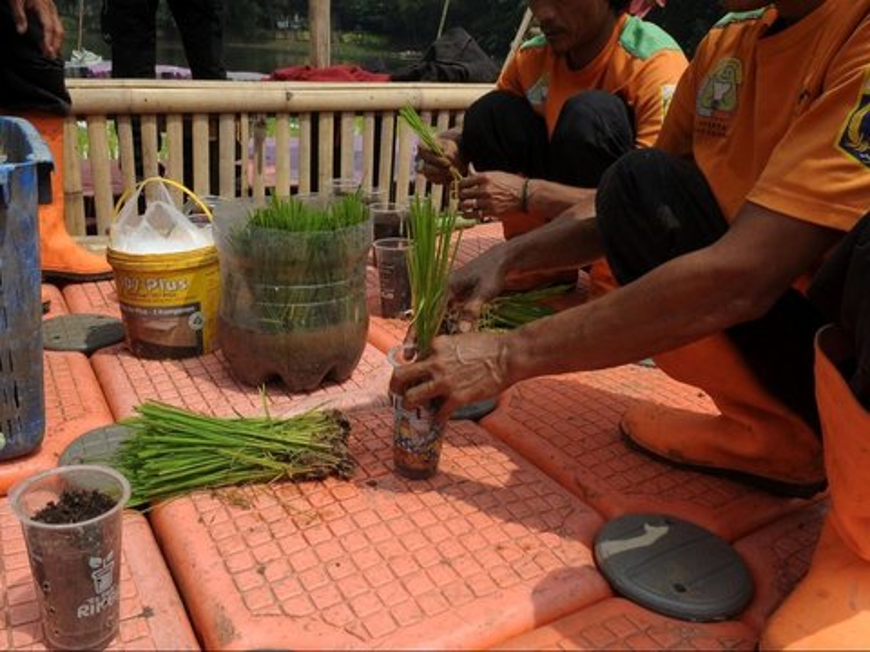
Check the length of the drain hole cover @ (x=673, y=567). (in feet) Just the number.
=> 0.6
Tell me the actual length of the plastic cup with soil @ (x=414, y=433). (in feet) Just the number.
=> 0.5
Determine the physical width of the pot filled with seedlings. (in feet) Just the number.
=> 0.8
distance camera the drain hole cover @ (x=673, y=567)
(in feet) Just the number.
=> 4.3
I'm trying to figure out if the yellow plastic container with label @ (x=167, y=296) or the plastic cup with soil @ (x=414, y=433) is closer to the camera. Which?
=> plastic cup with soil
